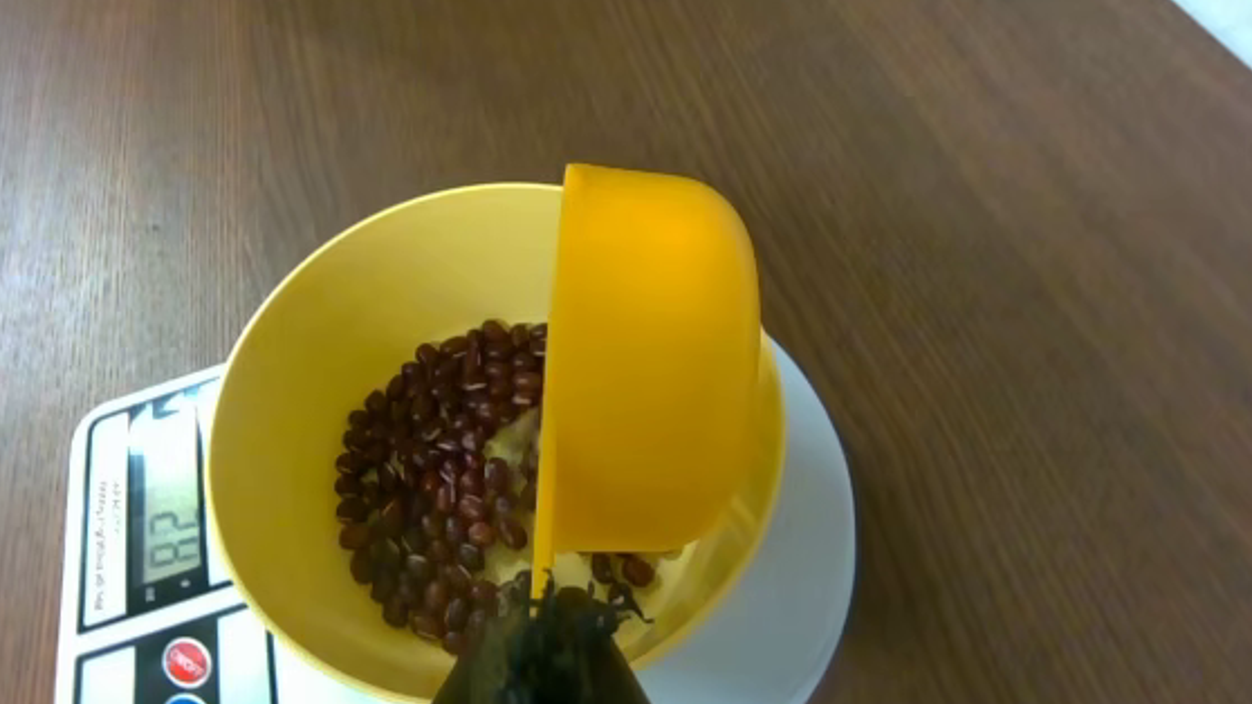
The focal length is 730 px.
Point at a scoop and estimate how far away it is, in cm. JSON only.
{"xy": [654, 341], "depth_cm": 9.6}
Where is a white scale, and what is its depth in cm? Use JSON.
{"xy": [185, 689], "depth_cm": 18.6}
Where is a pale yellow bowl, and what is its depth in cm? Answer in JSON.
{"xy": [438, 265], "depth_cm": 19.2}
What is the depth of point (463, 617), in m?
0.167
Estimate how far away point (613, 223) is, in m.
0.101
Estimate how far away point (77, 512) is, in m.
0.217
